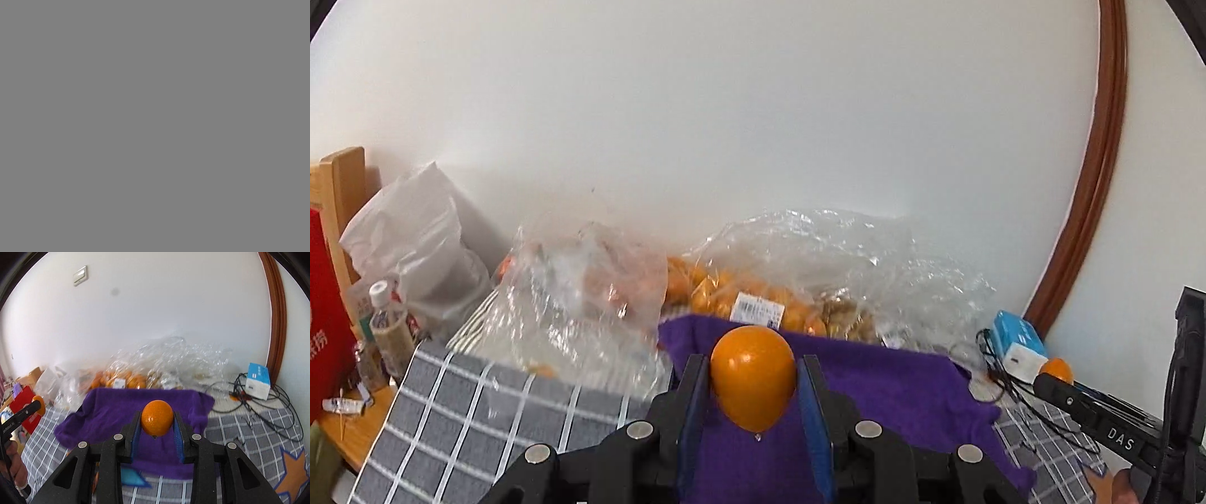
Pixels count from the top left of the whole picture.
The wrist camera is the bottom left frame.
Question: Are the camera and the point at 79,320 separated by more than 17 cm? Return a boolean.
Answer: True

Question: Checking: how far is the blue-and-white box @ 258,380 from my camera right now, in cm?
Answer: 26.0 cm.

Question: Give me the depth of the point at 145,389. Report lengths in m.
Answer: 0.340 m.

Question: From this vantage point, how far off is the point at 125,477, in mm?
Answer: 171 mm.

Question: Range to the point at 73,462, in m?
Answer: 0.046 m.

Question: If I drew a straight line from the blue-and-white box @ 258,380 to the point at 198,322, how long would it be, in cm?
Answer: 27.8 cm.

